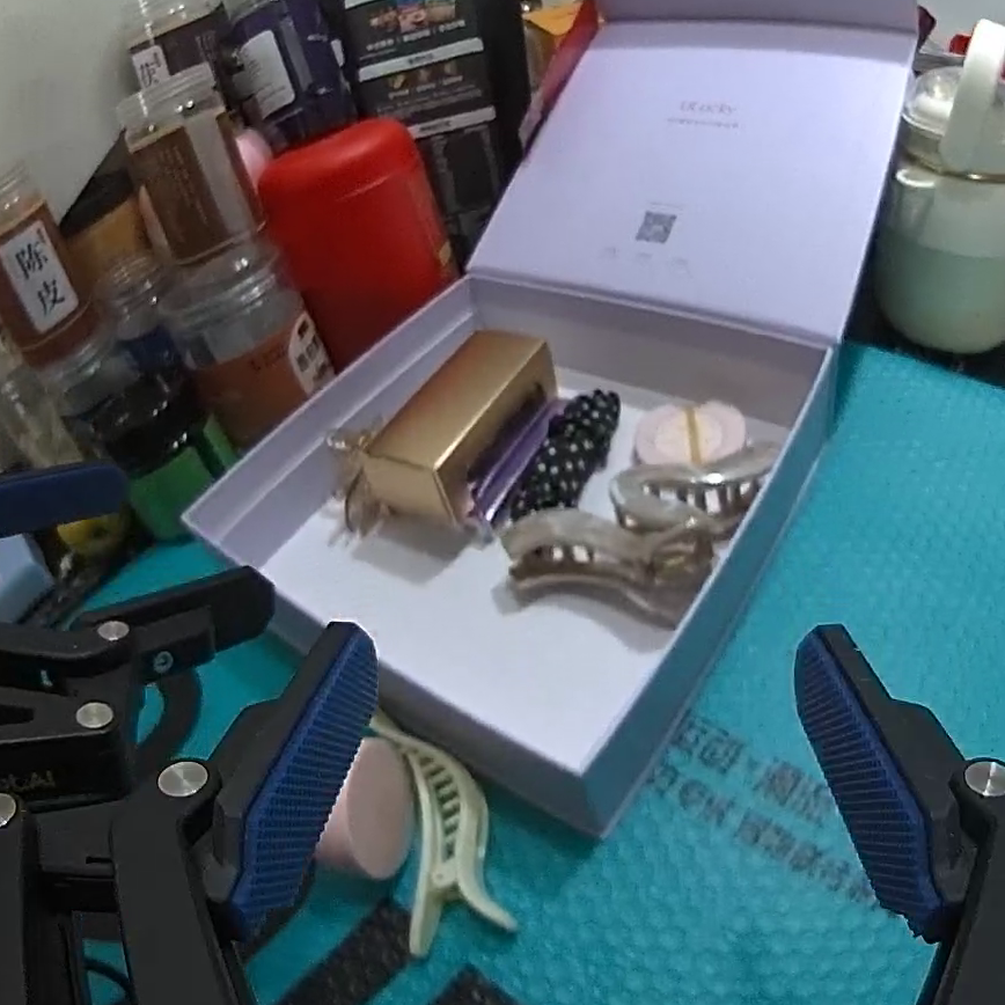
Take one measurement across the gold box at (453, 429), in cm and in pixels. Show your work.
Physical size ≈ 10.6 cm
Edges: (396, 512), (521, 334)
Size in the image = √((521 - 396)² + (512 - 334)²) = 218 px
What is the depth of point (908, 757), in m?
0.078
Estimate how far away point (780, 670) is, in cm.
25.9
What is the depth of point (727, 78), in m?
0.387
